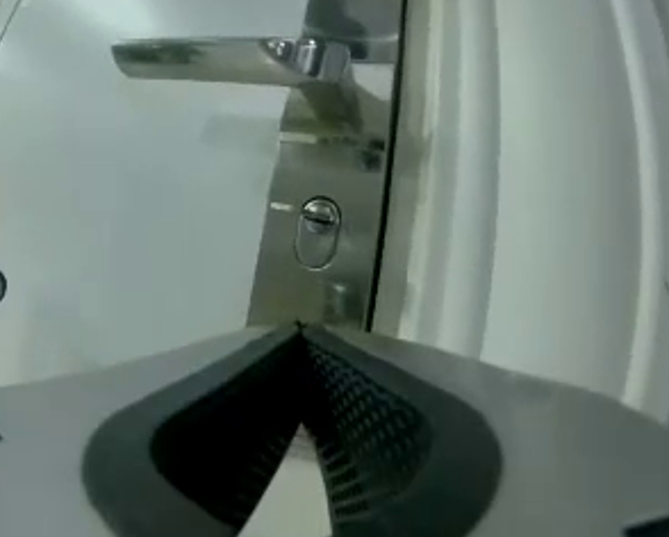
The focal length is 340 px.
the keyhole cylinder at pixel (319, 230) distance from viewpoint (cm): 19.4
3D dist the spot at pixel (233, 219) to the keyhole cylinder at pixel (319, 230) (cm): 5.8
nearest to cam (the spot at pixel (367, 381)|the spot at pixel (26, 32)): spot at pixel (367, 381)
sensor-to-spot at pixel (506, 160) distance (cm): 15.2
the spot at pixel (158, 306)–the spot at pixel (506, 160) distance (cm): 22.5
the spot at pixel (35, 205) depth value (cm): 24.0
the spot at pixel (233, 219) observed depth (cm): 21.0
